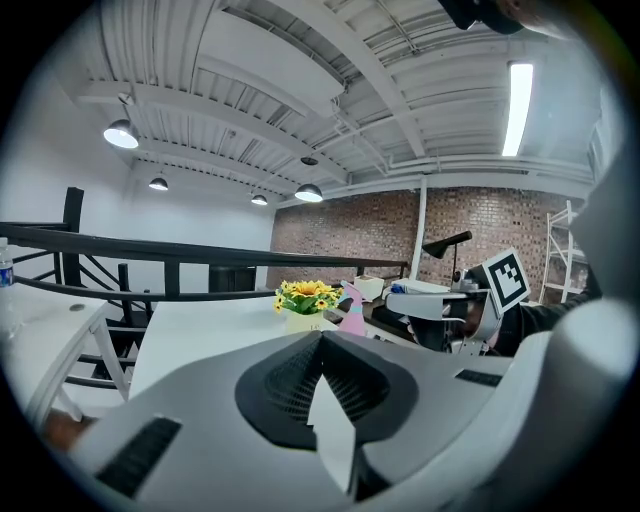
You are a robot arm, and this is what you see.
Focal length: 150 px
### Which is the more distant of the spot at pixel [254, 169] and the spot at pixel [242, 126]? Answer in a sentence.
Between the spot at pixel [254, 169] and the spot at pixel [242, 126], the more distant from the lens is the spot at pixel [254, 169].

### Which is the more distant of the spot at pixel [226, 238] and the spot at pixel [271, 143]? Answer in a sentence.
Between the spot at pixel [226, 238] and the spot at pixel [271, 143], the more distant from the lens is the spot at pixel [226, 238].

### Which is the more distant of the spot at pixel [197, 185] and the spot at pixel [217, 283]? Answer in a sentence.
Between the spot at pixel [197, 185] and the spot at pixel [217, 283], the more distant from the lens is the spot at pixel [217, 283].

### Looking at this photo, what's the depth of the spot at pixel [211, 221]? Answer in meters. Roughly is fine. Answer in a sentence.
The distance from the camera to the spot at pixel [211, 221] comes out to 4.3 metres.

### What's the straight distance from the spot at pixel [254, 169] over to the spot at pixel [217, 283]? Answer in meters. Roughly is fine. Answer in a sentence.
distance from the spot at pixel [254, 169] to the spot at pixel [217, 283] is roughly 3.9 metres

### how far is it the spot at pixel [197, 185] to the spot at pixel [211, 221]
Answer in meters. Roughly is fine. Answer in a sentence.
Between the spot at pixel [197, 185] and the spot at pixel [211, 221], the distance is 1.3 metres.

